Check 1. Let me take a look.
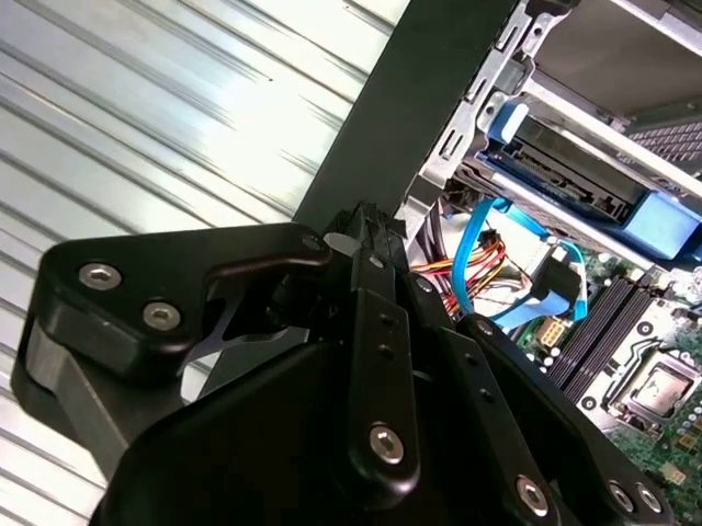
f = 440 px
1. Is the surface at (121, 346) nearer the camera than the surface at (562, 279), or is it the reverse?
the surface at (121, 346)
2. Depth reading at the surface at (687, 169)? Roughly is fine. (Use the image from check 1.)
23 cm
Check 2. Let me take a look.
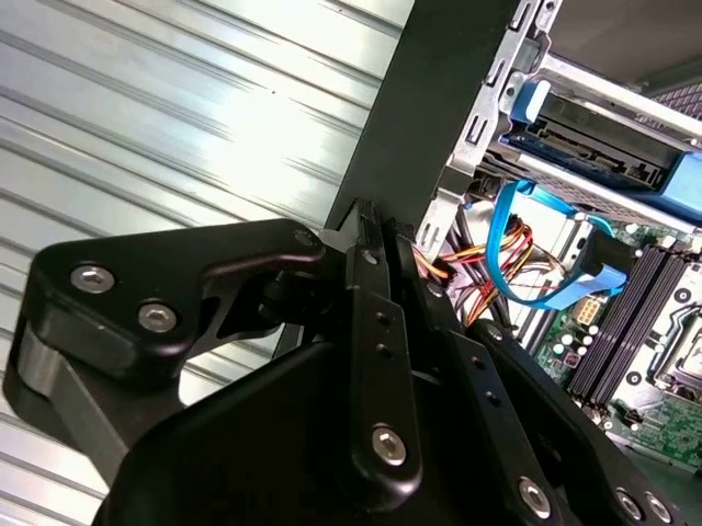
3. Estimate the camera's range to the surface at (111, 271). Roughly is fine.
7 cm
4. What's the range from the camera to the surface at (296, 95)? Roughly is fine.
34 cm
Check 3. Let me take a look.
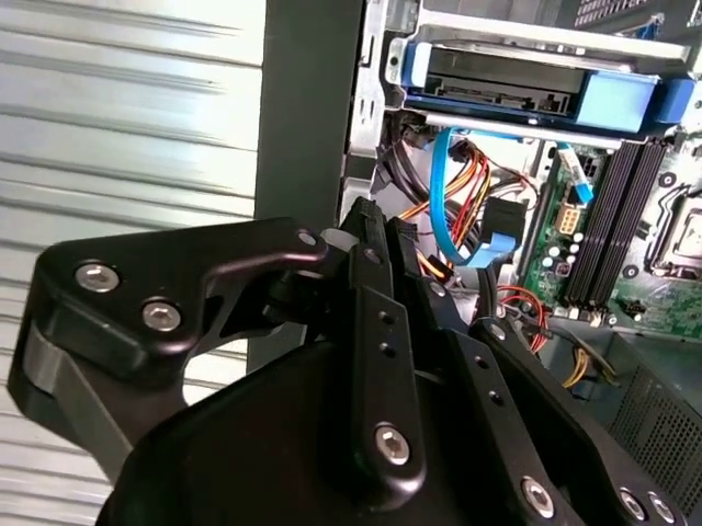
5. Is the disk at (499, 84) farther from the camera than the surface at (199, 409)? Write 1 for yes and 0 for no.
1
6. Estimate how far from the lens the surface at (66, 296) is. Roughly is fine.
7 cm
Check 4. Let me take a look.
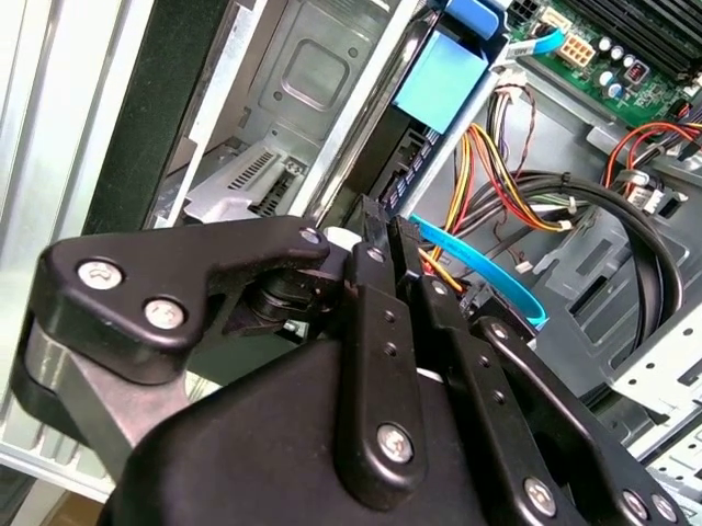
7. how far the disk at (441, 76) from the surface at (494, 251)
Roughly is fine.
19 cm
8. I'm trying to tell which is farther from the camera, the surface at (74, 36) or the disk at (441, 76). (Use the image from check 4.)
the surface at (74, 36)
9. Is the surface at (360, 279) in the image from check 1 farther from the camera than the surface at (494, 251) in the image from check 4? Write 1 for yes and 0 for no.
0
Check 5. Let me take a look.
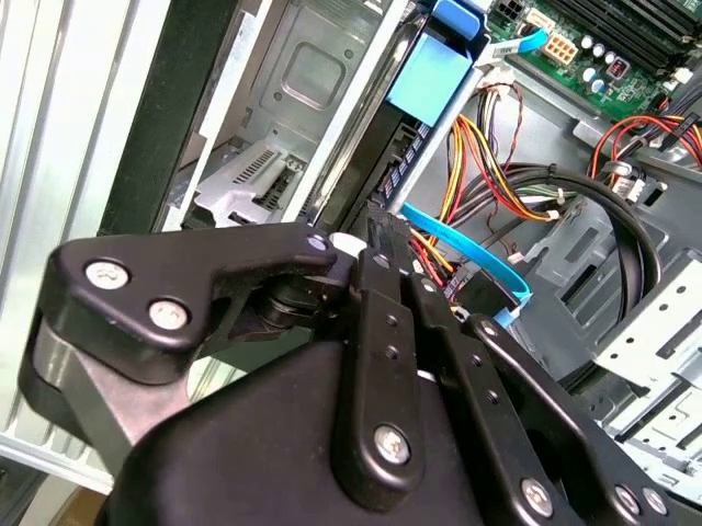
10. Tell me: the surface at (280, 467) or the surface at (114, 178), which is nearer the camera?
the surface at (280, 467)
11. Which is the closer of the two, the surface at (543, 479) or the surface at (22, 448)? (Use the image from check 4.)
the surface at (543, 479)
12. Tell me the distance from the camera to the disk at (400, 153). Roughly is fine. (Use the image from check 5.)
17 cm
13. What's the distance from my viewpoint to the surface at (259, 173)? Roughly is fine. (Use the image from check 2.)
35 cm
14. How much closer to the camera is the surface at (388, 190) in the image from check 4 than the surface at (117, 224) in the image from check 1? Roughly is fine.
20 cm
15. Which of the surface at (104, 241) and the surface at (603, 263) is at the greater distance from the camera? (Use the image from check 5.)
the surface at (603, 263)
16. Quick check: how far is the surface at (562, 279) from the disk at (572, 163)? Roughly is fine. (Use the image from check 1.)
7 cm
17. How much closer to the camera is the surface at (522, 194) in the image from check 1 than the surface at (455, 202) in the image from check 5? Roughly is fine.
6 cm
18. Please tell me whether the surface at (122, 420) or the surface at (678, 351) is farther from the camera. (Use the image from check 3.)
the surface at (678, 351)
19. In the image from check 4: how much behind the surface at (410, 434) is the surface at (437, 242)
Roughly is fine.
15 cm
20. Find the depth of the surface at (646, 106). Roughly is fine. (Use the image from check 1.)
28 cm
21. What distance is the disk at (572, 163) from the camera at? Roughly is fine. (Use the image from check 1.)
19 cm
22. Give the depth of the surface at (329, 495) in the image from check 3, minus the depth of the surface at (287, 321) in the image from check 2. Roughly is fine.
-5 cm
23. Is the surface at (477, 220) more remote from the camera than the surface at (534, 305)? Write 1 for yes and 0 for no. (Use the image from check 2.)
1
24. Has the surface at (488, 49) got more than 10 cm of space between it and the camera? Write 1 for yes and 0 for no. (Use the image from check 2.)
1
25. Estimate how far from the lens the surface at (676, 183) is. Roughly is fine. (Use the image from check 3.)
32 cm
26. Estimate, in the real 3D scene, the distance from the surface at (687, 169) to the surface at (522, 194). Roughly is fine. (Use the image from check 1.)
11 cm
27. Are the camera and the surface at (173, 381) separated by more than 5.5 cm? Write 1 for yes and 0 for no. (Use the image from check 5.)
1
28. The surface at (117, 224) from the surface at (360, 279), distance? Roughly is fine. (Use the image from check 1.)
32 cm
